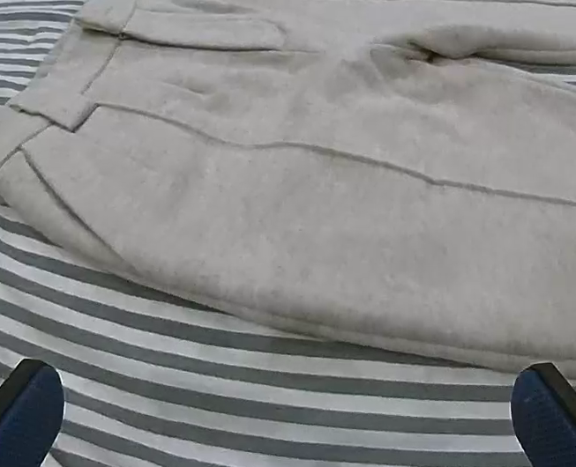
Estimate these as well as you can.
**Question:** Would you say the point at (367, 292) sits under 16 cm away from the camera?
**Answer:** no

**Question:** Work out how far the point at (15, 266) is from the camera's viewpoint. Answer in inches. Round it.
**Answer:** 12 in

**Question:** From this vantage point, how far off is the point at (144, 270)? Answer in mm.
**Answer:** 286 mm

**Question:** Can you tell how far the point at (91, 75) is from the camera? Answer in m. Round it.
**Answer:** 0.39 m

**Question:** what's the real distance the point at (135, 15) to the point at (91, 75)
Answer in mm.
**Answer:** 88 mm

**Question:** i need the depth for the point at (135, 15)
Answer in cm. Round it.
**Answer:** 44 cm

